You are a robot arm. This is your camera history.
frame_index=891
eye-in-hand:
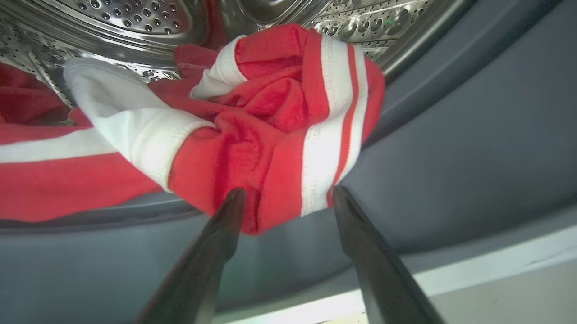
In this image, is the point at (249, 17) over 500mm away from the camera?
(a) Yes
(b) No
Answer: b
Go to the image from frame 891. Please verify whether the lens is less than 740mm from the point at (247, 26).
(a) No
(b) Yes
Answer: b
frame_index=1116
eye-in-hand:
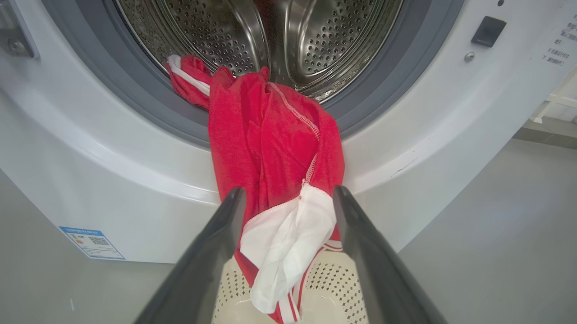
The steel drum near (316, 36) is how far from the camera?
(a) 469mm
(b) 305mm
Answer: a
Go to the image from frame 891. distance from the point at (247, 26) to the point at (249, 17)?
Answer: 11mm.
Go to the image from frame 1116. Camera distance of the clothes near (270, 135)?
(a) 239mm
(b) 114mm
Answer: a
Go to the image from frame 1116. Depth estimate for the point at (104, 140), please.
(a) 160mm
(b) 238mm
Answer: b
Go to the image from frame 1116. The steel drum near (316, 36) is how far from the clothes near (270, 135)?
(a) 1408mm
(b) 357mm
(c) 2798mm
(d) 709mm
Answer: b
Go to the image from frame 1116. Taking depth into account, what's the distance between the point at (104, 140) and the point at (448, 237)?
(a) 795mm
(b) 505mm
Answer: a
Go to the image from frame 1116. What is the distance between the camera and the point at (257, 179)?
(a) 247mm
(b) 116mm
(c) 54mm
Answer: a
